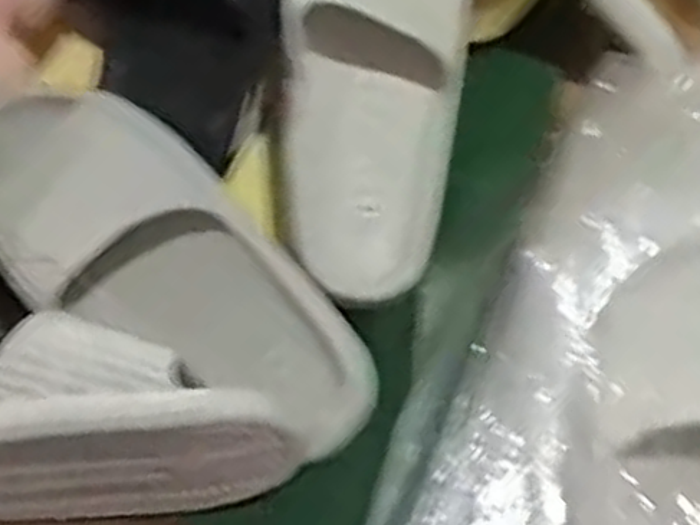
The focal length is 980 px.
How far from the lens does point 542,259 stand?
1.784 feet

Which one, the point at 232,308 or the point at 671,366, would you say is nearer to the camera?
the point at 671,366

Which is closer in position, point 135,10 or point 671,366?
point 671,366

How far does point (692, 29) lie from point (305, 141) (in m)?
0.311

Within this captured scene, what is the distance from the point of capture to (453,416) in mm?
532

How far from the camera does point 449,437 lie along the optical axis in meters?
0.529

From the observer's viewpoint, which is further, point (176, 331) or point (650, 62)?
point (650, 62)

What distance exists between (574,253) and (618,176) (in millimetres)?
65

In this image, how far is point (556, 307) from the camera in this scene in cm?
52.5

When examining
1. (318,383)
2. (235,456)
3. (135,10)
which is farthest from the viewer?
(135,10)

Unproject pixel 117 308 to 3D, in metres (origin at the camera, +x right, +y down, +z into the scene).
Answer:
(-0.126, 0.025, 0.562)

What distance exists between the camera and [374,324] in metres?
0.578

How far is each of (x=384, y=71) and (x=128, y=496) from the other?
27.6 cm

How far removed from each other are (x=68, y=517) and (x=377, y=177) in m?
0.251

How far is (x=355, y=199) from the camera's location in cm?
59.0

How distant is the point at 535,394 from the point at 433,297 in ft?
0.273

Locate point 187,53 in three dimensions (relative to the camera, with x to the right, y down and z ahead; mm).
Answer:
(-102, -133, 640)

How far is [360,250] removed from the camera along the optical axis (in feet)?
1.920

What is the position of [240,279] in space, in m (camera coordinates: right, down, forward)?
(-0.060, 0.009, 0.563)

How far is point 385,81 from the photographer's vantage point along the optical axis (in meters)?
0.589

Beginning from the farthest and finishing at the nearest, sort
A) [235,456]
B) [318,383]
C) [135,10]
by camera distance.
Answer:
[135,10], [318,383], [235,456]

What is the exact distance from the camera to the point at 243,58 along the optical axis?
650 mm

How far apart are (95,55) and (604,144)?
31.2 centimetres
